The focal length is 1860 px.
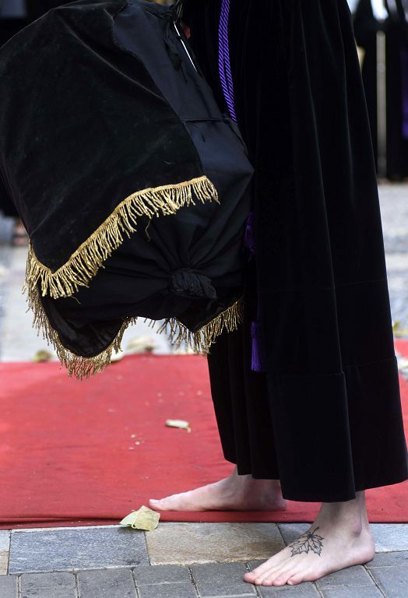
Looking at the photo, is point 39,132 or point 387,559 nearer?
point 39,132

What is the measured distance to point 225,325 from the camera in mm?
4520

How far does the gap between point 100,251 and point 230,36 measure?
87 cm

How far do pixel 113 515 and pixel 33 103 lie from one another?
5.37 feet

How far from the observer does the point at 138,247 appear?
397 centimetres

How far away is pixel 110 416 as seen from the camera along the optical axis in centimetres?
705

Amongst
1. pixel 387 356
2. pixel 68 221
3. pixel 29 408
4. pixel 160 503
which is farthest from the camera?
pixel 29 408

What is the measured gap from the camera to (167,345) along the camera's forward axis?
9.15 metres

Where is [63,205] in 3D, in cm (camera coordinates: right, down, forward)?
(-29, -19, 390)

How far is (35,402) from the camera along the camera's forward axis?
292 inches

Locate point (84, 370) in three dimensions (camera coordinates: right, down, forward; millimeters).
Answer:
(-290, 173, 4527)

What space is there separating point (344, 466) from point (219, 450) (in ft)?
6.52

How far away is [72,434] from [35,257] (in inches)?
105

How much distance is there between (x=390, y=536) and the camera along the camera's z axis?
5055 mm

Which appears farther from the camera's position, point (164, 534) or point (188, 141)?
point (164, 534)

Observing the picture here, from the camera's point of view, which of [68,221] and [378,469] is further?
[378,469]

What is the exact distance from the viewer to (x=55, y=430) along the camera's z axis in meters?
6.73

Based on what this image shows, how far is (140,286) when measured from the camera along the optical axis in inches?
158

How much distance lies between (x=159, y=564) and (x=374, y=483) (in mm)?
600

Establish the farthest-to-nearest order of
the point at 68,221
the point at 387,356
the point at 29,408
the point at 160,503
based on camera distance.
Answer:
1. the point at 29,408
2. the point at 160,503
3. the point at 387,356
4. the point at 68,221

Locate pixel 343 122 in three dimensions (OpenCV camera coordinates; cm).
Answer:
(33, -42, 441)

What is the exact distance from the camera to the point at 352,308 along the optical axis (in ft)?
14.8

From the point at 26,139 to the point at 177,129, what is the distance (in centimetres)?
34
